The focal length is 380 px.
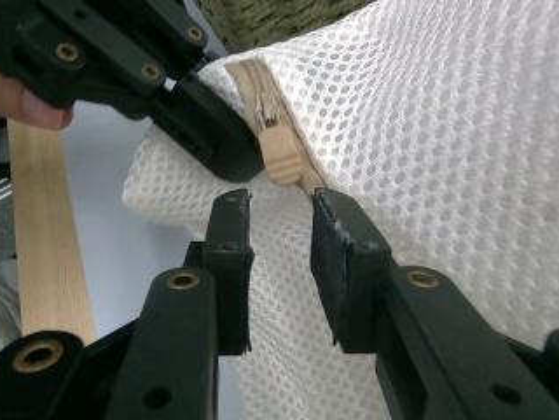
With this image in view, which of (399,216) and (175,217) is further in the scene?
(175,217)

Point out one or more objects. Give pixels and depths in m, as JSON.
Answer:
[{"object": "wooden table", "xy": [48, 254], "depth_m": 0.227}]

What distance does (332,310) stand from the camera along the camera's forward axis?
0.265 ft

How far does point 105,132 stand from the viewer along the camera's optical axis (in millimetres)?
254

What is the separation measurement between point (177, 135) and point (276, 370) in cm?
9.9

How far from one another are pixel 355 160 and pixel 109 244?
150mm

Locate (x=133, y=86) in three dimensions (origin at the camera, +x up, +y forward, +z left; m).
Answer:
(0.036, 0.109, 0.043)

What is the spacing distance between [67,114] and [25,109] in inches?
0.50

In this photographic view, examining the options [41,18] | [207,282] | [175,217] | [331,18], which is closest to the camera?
[207,282]

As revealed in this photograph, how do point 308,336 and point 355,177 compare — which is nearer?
point 355,177

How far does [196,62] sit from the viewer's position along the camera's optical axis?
0.132 meters

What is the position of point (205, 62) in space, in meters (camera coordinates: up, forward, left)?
(0.052, 0.134, 0.026)

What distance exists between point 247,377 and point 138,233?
3.91 inches

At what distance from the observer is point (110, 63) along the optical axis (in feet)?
0.345

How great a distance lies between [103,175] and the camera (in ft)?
0.769

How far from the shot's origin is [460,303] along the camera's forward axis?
0.063m

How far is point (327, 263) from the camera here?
0.277ft

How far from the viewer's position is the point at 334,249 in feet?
0.260
